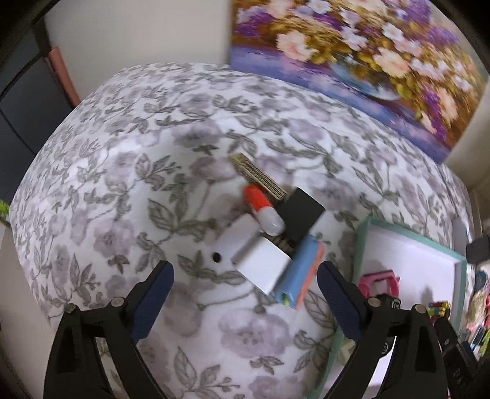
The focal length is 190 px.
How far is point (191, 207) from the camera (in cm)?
22.5
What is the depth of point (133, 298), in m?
0.07
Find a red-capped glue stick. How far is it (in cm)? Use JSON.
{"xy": [269, 220], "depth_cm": 16.9}
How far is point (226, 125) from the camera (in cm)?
27.3
